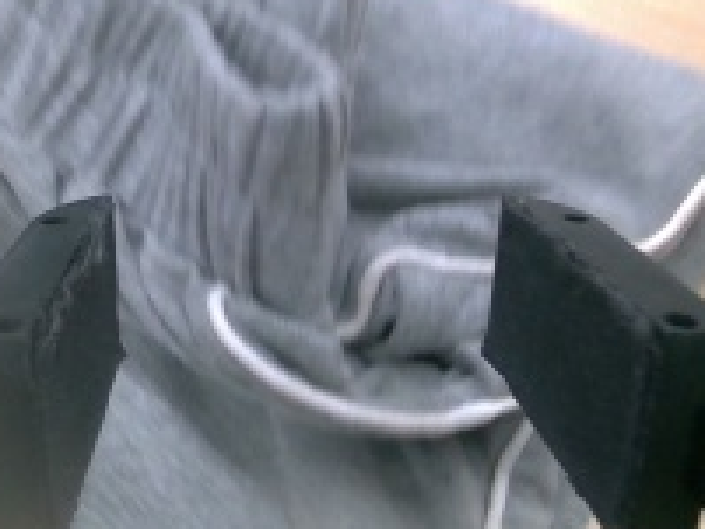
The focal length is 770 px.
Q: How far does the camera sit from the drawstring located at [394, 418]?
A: Around 15.9 centimetres
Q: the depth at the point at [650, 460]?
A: Around 7.7 centimetres
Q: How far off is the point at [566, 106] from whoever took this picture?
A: Around 19.1 centimetres
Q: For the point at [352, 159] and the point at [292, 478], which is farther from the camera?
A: The point at [352, 159]
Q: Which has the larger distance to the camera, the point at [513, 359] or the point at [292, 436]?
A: The point at [292, 436]
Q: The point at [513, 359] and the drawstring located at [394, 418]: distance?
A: Around 6.2 centimetres
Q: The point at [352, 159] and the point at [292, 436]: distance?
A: Around 7.0 centimetres
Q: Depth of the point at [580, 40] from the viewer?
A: Around 19.6 centimetres
